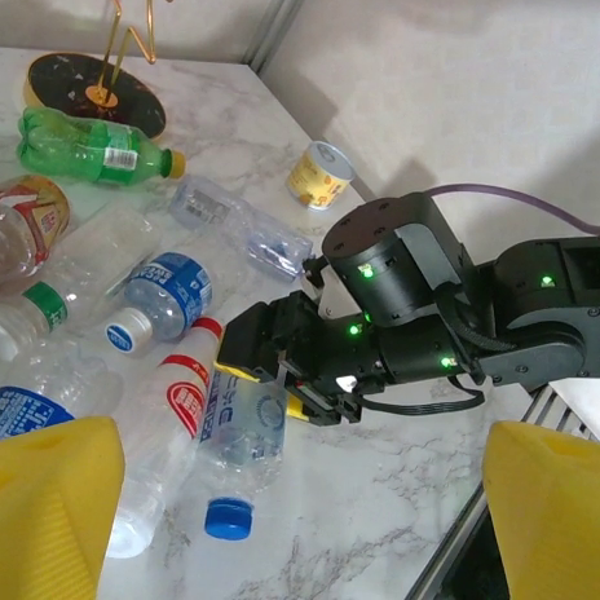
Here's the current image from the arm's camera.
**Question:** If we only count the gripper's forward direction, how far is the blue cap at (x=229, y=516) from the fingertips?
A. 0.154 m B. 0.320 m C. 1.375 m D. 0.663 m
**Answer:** A

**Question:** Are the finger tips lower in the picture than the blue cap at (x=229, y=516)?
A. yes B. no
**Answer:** B

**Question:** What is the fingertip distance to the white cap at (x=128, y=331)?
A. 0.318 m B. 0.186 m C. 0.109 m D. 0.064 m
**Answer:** A

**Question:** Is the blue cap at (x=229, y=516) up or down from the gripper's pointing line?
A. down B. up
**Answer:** A

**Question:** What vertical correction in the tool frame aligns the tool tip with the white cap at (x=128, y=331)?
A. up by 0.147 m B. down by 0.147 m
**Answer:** B

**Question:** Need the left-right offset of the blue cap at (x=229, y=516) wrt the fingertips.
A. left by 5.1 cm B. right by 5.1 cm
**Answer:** A

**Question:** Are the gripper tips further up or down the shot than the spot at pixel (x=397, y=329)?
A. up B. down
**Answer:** B

